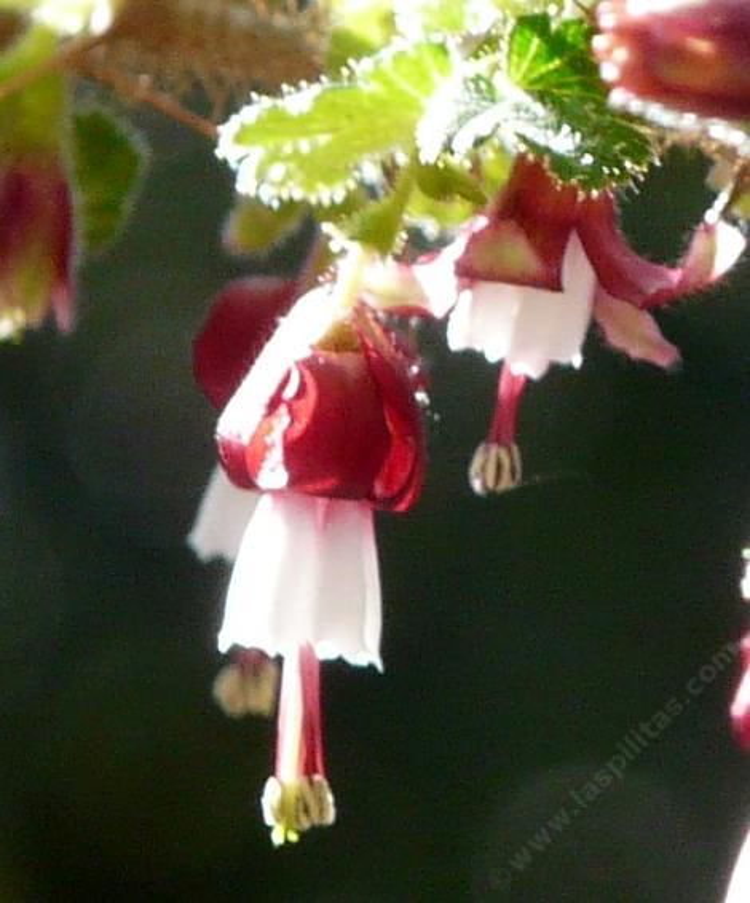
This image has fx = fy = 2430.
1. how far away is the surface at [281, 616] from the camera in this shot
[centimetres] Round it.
That's 10 cm.
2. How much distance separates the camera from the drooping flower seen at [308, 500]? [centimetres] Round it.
Maybe 10 cm.
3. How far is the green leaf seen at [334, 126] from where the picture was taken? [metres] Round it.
I'd estimate 0.09 m.
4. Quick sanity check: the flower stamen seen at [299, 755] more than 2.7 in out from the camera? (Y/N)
Y
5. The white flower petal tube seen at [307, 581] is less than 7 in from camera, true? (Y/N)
Y
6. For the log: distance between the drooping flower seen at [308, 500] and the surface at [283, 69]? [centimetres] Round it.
Around 2 cm.
